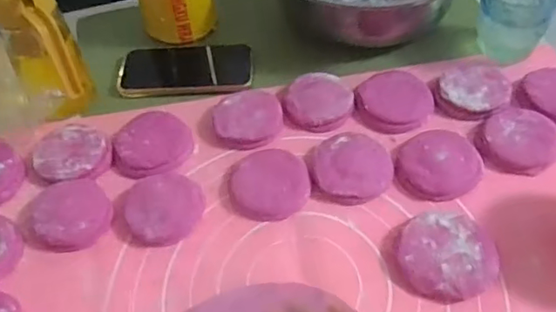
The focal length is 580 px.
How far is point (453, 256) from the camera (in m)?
0.503
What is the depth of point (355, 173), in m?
0.570
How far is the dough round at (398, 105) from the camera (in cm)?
63.5
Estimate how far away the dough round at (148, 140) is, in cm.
61.6
